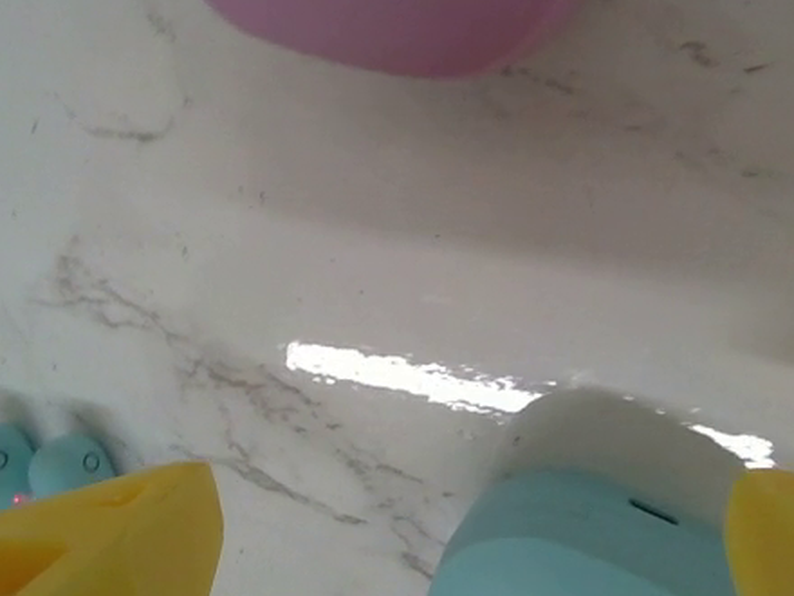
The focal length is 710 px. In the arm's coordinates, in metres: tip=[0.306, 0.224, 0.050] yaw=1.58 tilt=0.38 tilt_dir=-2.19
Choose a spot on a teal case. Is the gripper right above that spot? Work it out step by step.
Teal case: at (605, 555)
Spot straight below the gripper: (537, 377)
Error right in the picture: about 0.015 m
Error up in the picture: about -0.020 m
Picture right, in the arm's axes = (cos(yaw), sin(yaw)) = (cos(1.58), sin(1.58)) = (-0.009, 1.000)
Picture up, in the arm's axes = (-sin(yaw), cos(yaw)) = (-1.000, -0.009)
Move = error right * picture right + error up * picture up = 0.015 * (-0.009, 1.000) + (-0.020) * (-1.000, -0.009) = (0.020, 0.015) m
Target = tip + move = (0.306, 0.224) + (0.020, 0.015) = (0.326, 0.239) m
Length of the move = sqrt(0.020^2 + 0.015^2) = 0.025 m
Lined up (within 0.02 m)? 0.025 >= 0.02, so no
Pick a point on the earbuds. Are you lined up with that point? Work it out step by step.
Earbuds: at (33, 461)
Spot straight below the gripper: (537, 377)
Error right in the picture: about -0.110 m
Error up in the picture: about -0.030 m
Picture right, in the arm's axes = (cos(yaw), sin(yaw)) = (cos(1.58), sin(1.58)) = (-0.009, 1.000)
Picture up, in the arm's axes = (-sin(yaw), cos(yaw)) = (-1.000, -0.009)
Move = error right * picture right + error up * picture up = -0.110 * (-0.009, 1.000) + (-0.030) * (-1.000, -0.009) = (0.031, -0.110) m
Target = tip + move = (0.306, 0.224) + (0.031, -0.110) = (0.337, 0.114) m
Length of the move = sqrt(0.031^2 + (-0.110)^2) = 0.114 m
Lined up (within 0.02 m)? 0.114 >= 0.02, so no
